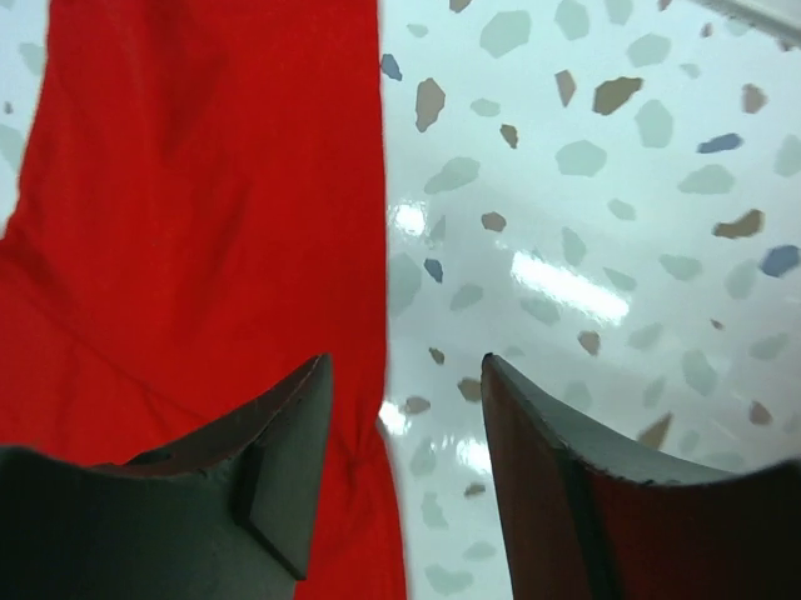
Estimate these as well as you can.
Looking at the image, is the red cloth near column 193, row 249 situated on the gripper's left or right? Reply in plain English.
Left!
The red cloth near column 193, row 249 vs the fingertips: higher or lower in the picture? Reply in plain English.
The red cloth near column 193, row 249 is higher in the picture.
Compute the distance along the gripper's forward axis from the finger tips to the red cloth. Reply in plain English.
7.8 centimeters forward.
